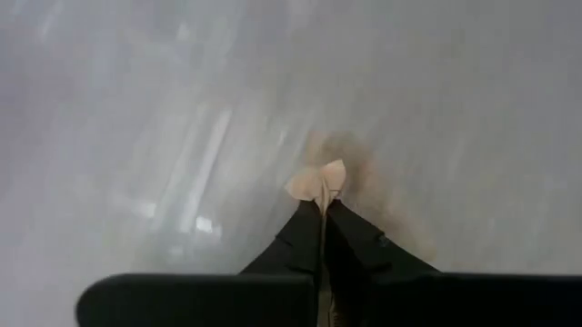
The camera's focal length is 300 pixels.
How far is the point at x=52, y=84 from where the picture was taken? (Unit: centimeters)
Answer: 12.8 centimeters.
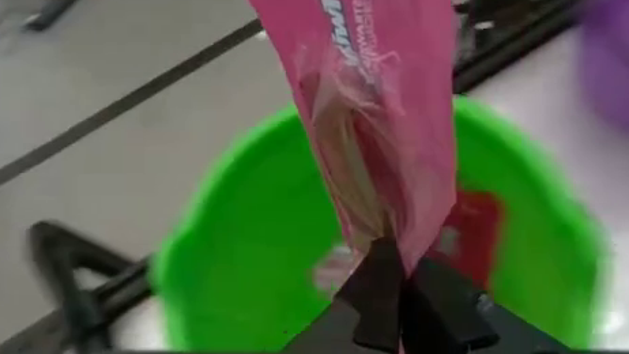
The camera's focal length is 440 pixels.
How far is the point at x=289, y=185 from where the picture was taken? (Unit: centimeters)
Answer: 23.0 centimeters.
